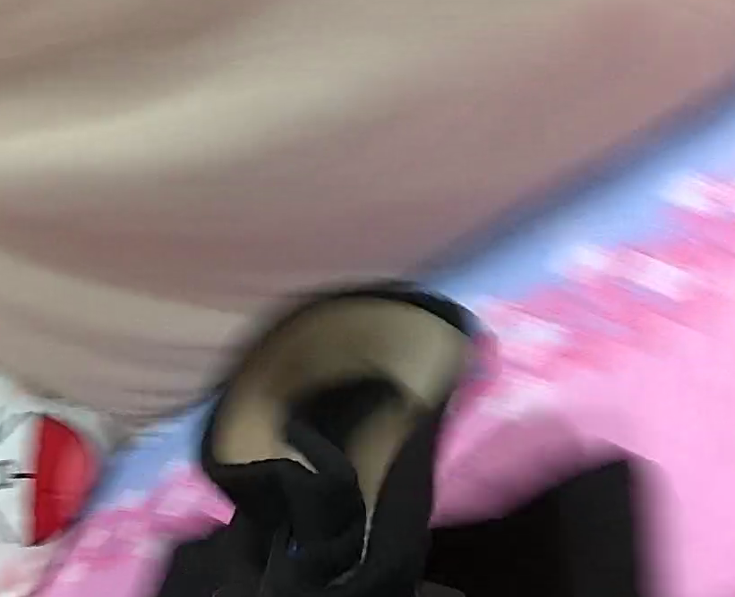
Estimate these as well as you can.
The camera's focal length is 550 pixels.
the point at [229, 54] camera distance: 0.340 m.
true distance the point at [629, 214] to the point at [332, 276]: 0.256 m.
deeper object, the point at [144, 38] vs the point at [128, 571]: The point at [128, 571].
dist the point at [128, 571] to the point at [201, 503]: 0.113 m.
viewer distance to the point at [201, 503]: 0.487 m.
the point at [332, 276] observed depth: 0.487 m.
